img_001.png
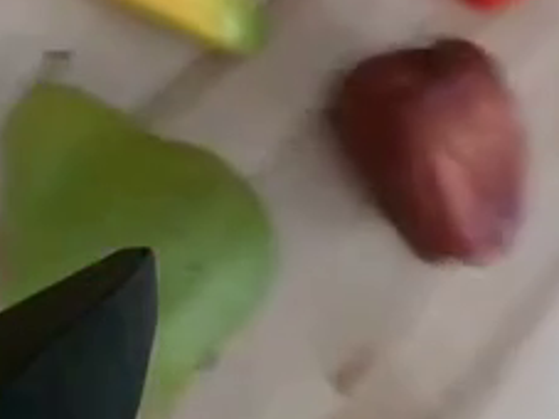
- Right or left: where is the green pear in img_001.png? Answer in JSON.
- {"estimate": "left"}
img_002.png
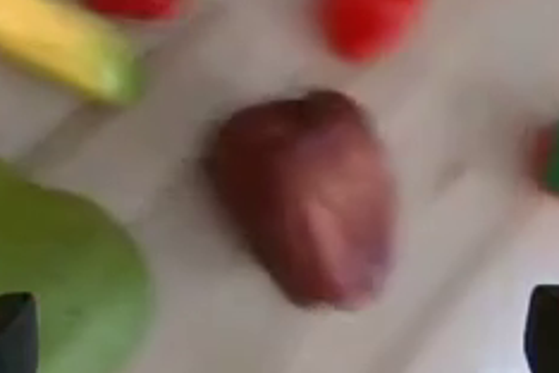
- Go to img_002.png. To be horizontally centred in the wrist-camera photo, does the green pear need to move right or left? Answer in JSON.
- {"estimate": "right"}
